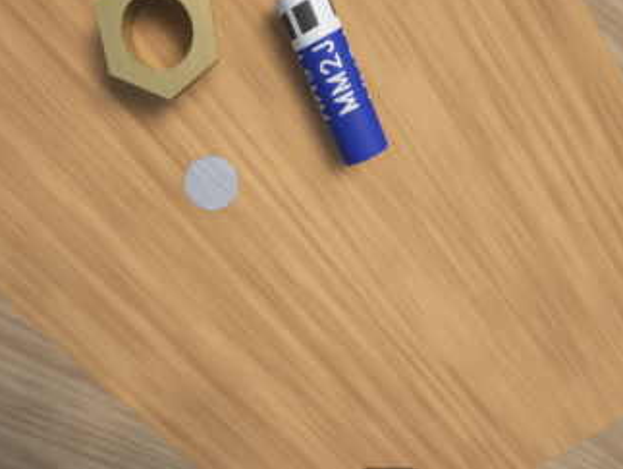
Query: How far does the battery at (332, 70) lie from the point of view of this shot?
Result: 188 mm
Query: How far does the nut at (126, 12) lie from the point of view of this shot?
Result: 174 mm
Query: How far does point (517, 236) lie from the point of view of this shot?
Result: 236 mm
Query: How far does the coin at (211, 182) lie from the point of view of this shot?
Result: 209 mm
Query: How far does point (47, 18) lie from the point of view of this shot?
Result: 186 mm
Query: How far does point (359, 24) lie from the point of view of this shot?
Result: 202 mm
